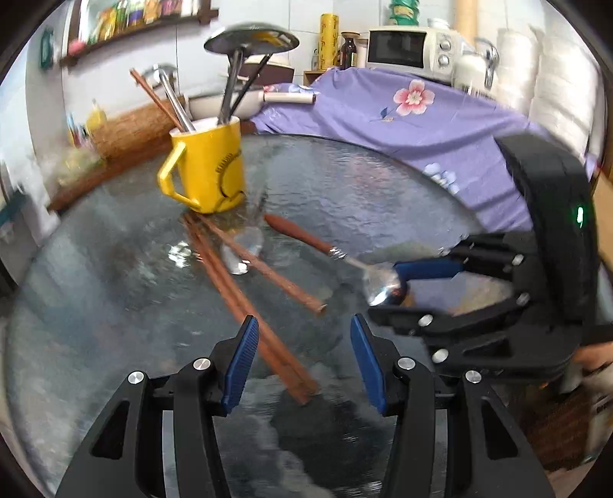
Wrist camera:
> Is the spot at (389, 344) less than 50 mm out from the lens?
no
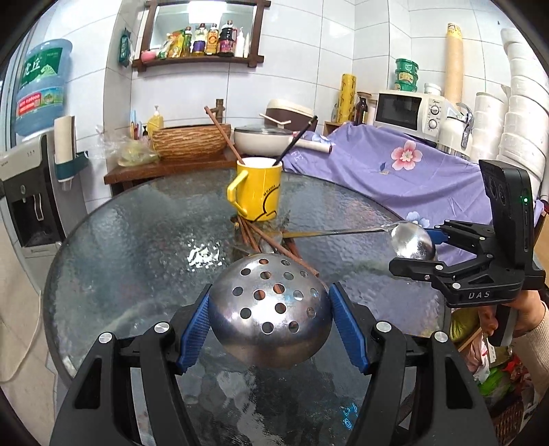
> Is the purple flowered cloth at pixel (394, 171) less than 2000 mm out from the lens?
yes
